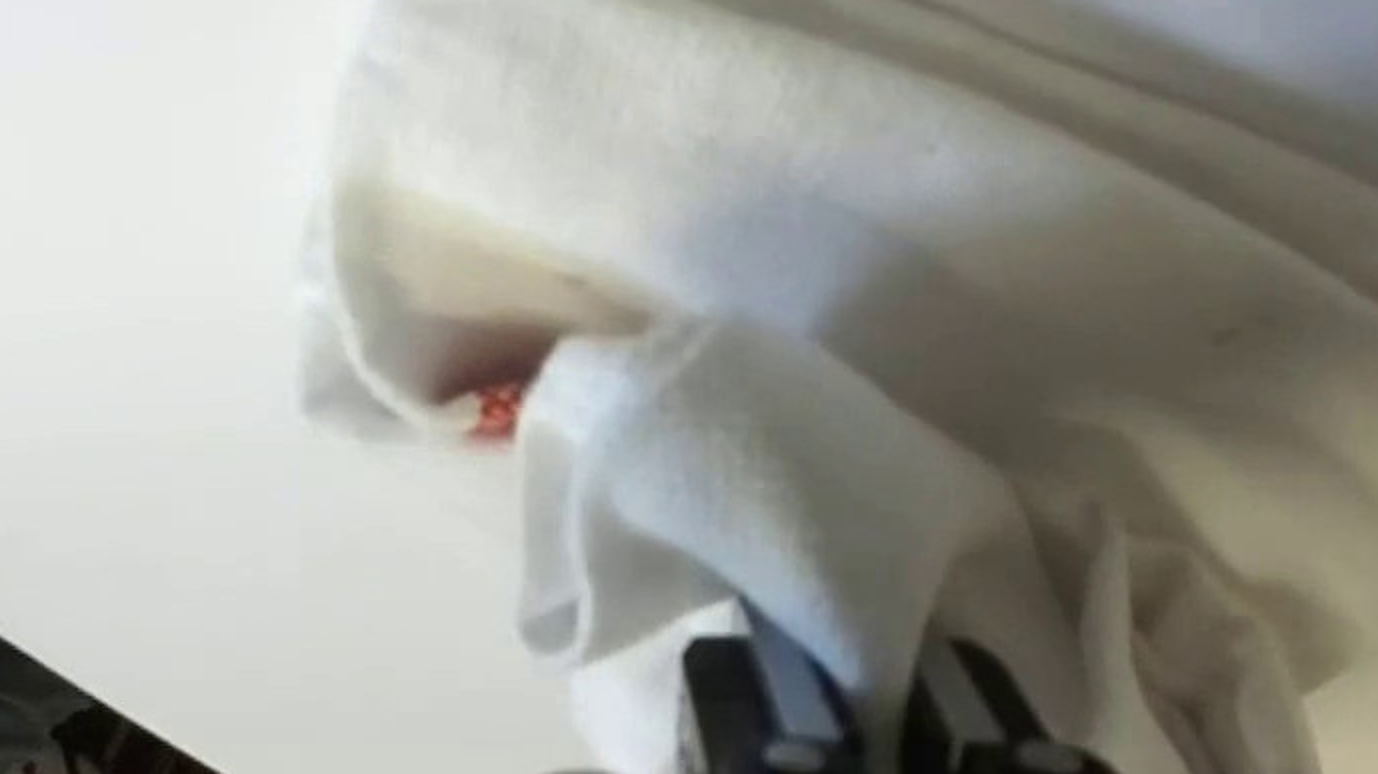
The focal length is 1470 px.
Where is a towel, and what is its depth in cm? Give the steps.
Location: (933, 343)
Endpoints: (330, 180), (1366, 645)
Apparent size = √((1366 - 330)² + (645 - 180)²) = 1136 px
True size ≈ 14.4 cm
Depth = focal length · true size / apparent size = 1470 · 14.4 / 1136 = 18.6 cm
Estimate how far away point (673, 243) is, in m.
0.169
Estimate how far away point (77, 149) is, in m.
0.210
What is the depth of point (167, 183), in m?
0.210
